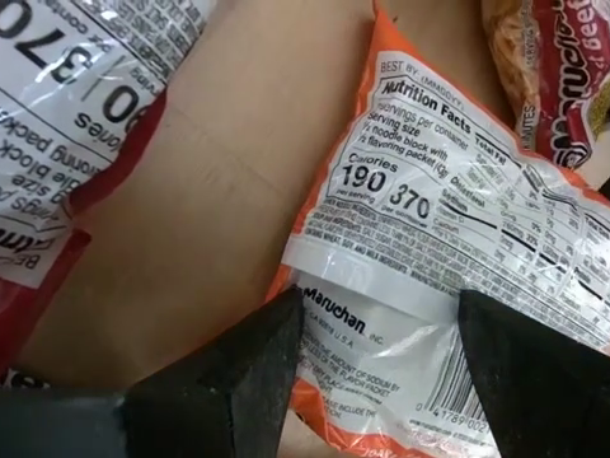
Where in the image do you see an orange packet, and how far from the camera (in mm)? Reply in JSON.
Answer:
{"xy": [464, 280], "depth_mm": 99}

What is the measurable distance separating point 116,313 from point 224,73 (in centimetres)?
5.6

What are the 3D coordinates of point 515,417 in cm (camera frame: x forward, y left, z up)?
(7.4, -4.0, -3.6)

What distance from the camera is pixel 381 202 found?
0.099 m

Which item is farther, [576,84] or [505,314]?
[576,84]

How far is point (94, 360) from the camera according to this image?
0.287 ft

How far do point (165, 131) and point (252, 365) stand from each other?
0.170 ft

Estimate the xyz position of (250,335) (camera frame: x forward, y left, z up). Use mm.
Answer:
(78, 10, -20)

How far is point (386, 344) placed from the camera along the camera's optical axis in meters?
0.097

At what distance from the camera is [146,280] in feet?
0.295

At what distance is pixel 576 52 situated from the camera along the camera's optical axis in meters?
0.115

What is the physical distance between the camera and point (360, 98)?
0.353 feet

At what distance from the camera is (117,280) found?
0.087 m

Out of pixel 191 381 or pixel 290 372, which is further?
pixel 290 372

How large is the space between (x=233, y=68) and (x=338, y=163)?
0.033 m

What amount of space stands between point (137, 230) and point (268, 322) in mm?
33

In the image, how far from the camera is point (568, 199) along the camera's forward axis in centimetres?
11.3
